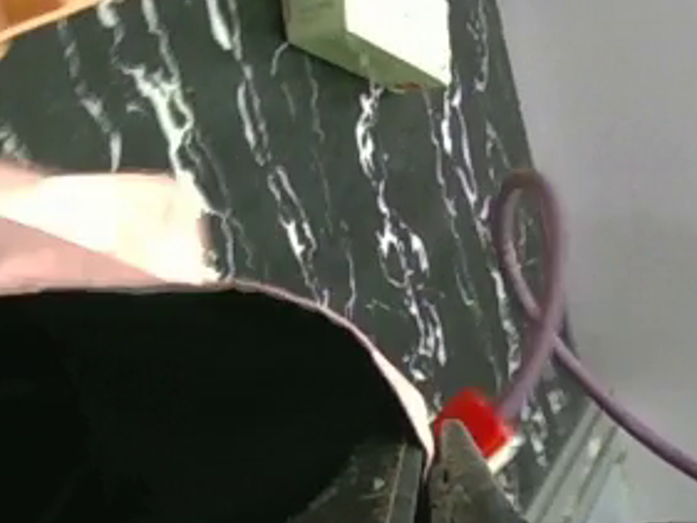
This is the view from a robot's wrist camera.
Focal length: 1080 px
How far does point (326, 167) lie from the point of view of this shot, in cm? 52.7
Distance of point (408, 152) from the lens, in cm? 60.8
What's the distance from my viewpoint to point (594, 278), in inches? 32.2
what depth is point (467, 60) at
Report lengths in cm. 69.8
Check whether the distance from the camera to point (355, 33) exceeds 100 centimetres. no
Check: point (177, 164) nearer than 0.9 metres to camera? yes
